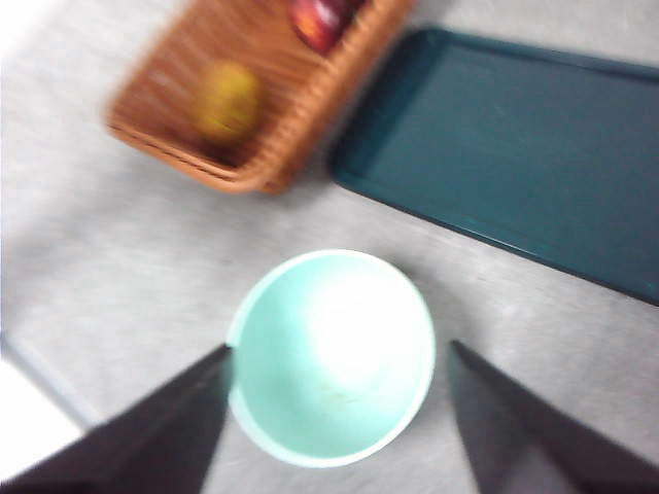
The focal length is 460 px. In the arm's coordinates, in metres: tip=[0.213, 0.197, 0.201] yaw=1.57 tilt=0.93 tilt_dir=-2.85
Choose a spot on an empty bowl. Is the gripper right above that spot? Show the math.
Empty bowl: at (330, 355)
Where the gripper would land: (448, 438)
Gap right in the picture ≈ -0.072 m
Gap up in the picture ≈ 0.053 m
Picture right, in the arm's axes = (cos(yaw), sin(yaw)) = (cos(1.57), sin(1.57)) = (0.001, 1.000)
Picture up, in the arm's axes = (-sin(yaw), cos(yaw)) = (-1.000, 0.001)
Move = gap right · picture right + gap up · picture up = -0.072 · (0.001, 1.000) + 0.053 · (-1.000, 0.001) = (-0.053, -0.072) m
New position = tip + move = (0.213, 0.197) + (-0.053, -0.072) = (0.160, 0.125) m
Distance to move = √((-0.053)² + (-0.072)²) = 0.089 m
Lined up (within 0.02 m)? 0.089 ≥ 0.02, so no
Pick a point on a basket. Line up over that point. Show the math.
Basket: at (257, 93)
Where the gripper would land: (448, 438)
Gap right in the picture ≈ -0.116 m
Gap up in the picture ≈ 0.260 m
Picture right, in the arm's axes = (cos(yaw), sin(yaw)) = (cos(1.57), sin(1.57)) = (0.001, 1.000)
Picture up, in the arm's axes = (-sin(yaw), cos(yaw)) = (-1.000, 0.001)
Move = gap right · picture right + gap up · picture up = -0.116 · (0.001, 1.000) + 0.260 · (-1.000, 0.001) = (-0.260, -0.116) m
New position = tip + move = (0.213, 0.197) + (-0.260, -0.116) = (-0.047, 0.081) m
Distance to move = √((-0.260)² + (-0.116)²) = 0.285 m
Lined up before the move (within 0.02 m)? 0.285 ≥ 0.02, so no
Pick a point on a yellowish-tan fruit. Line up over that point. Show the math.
Yellowish-tan fruit: at (229, 100)
Where the gripper would land: (448, 438)
Gap right in the picture ≈ -0.133 m
Gap up in the picture ≈ 0.246 m
Picture right, in the arm's axes = (cos(yaw), sin(yaw)) = (cos(1.57), sin(1.57)) = (0.001, 1.000)
Picture up, in the arm's axes = (-sin(yaw), cos(yaw)) = (-1.000, 0.001)
Move = gap right · picture right + gap up · picture up = -0.133 · (0.001, 1.000) + 0.246 · (-1.000, 0.001) = (-0.246, -0.133) m
New position = tip + move = (0.213, 0.197) + (-0.246, -0.133) = (-0.033, 0.064) m
Distance to move = √((-0.246)² + (-0.133)²) = 0.280 m
Lined up before the move (within 0.02 m)? 0.280 ≥ 0.02, so no
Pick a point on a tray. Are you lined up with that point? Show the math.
Tray: at (515, 154)
Where the gripper would land: (448, 438)
Gap right in the picture ≈ 0.069 m
Gap up in the picture ≈ 0.182 m
Picture right, in the arm's axes = (cos(yaw), sin(yaw)) = (cos(1.57), sin(1.57)) = (0.001, 1.000)
Picture up, in the arm's axes = (-sin(yaw), cos(yaw)) = (-1.000, 0.001)
Move = gap right · picture right + gap up · picture up = 0.069 · (0.001, 1.000) + 0.182 · (-1.000, 0.001) = (-0.182, 0.069) m
New position = tip + move = (0.213, 0.197) + (-0.182, 0.069) = (0.031, 0.266) m
Distance to move = √((-0.182)² + 0.069²) = 0.195 m
Lined up (within 0.02 m)? 0.195 ≥ 0.02, so no
